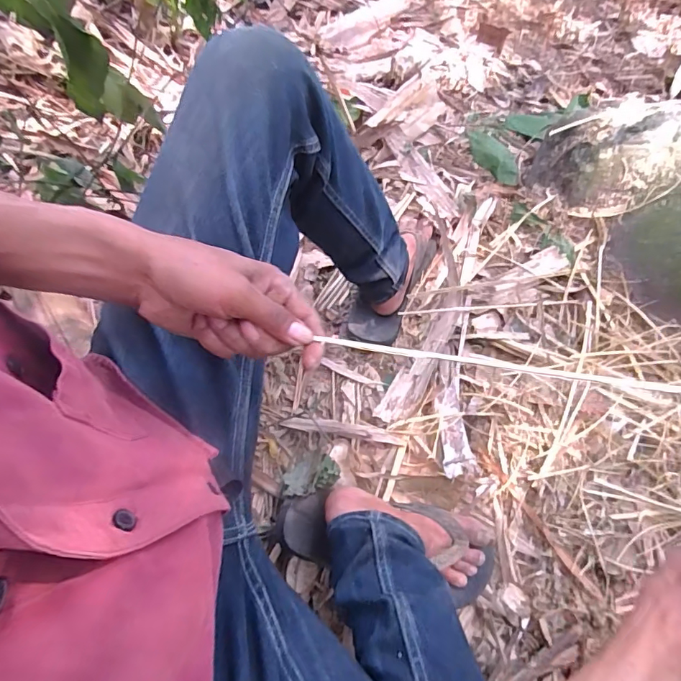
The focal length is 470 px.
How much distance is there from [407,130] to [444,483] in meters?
0.754

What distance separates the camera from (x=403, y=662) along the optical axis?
368 millimetres

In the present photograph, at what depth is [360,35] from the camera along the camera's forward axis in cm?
127.8

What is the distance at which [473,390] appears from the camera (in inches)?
26.09

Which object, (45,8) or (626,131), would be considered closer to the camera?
(45,8)

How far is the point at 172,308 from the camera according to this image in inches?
12.19

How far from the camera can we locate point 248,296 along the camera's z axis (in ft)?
0.982

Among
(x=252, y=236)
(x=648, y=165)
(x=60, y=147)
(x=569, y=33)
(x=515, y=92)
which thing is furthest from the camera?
(x=569, y=33)

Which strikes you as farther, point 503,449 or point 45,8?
point 503,449

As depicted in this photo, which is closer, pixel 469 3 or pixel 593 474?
pixel 593 474

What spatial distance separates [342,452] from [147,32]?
114.0 centimetres

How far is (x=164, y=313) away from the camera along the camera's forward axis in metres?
0.312

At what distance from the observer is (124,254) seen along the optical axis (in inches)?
11.69

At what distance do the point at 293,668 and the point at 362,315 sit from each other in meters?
0.510

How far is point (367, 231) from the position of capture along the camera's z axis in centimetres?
57.1

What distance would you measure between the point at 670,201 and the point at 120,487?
78.9 cm

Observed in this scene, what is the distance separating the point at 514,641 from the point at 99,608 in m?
0.502

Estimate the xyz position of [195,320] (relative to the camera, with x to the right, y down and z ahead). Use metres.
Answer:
(-0.094, -0.013, 0.320)

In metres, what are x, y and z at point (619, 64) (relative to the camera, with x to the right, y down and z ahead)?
(0.880, -0.867, 1.367)

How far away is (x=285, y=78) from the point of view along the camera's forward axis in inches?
14.87

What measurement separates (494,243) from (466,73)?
751 mm

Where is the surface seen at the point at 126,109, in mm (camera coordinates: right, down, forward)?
(-321, -354, 747)

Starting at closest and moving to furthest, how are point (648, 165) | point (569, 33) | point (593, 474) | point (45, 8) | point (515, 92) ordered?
point (45, 8) < point (593, 474) < point (648, 165) < point (515, 92) < point (569, 33)
